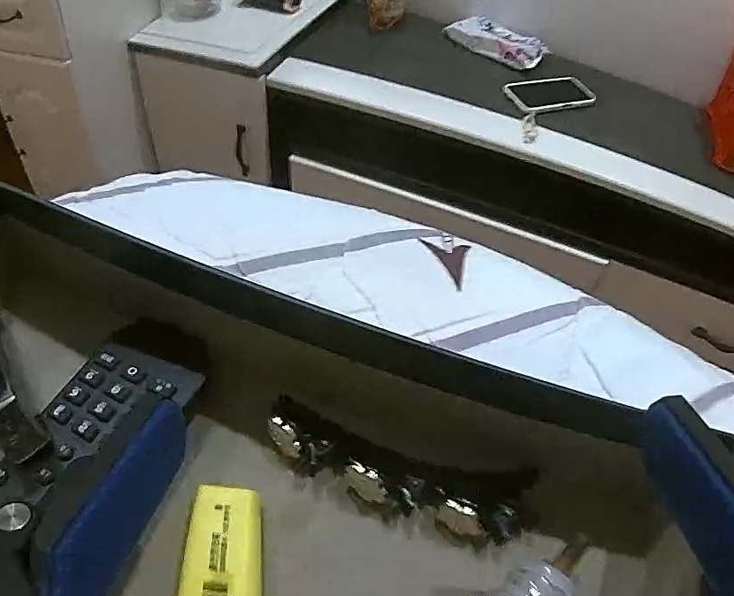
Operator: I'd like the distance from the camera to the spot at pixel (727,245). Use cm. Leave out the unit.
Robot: 73.9
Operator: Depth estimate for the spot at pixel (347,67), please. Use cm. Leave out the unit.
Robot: 86.5
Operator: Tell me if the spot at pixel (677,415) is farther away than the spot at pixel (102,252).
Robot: No
